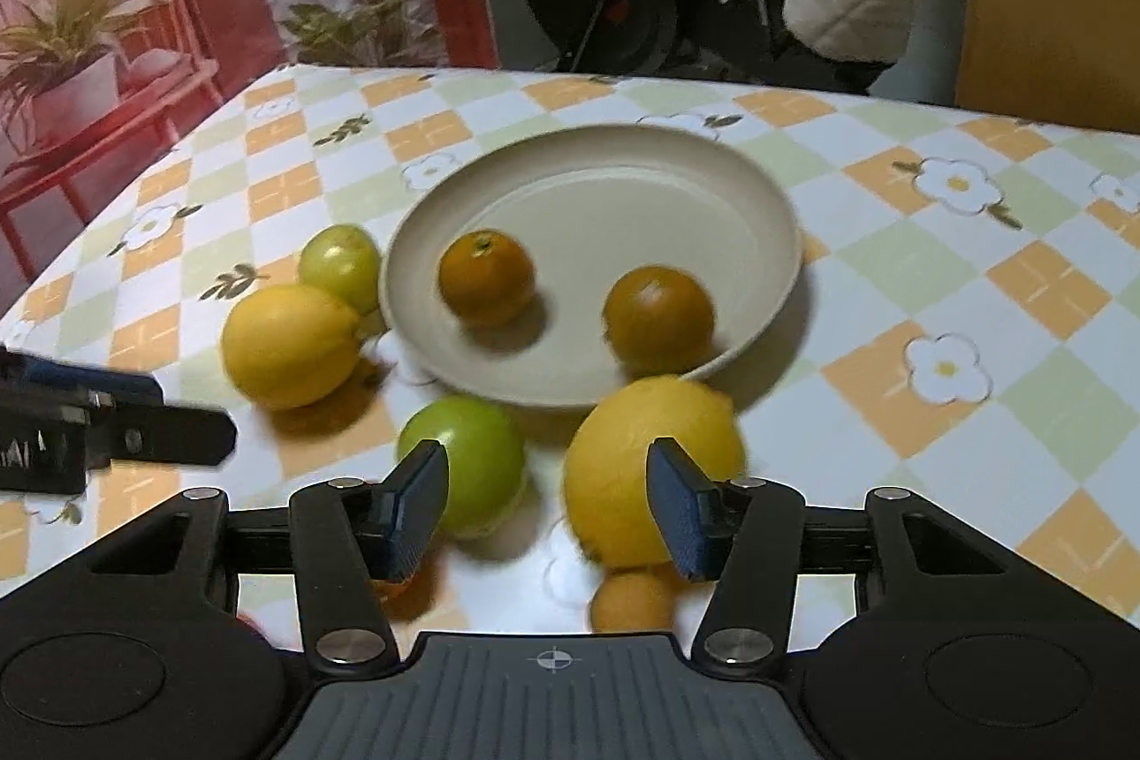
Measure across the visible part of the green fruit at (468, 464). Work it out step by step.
True size: about 4.8 cm
Edge pixels: (433, 402), (500, 519)
Size in the image = sqrt((500 - 433)^2 + (519 - 402)^2) = 135 px
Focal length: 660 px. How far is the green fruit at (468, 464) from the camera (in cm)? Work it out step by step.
Distance from the camera = focal length * true size / size in the image = 660 * 4.8 / 135 = 23.5 cm
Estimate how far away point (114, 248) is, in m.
0.439
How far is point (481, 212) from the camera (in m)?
0.362
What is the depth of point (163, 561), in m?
0.073
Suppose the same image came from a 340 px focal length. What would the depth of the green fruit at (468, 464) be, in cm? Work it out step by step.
Distance from the camera = focal length * true size / size in the image = 340 * 4.8 / 135 = 12.1 cm
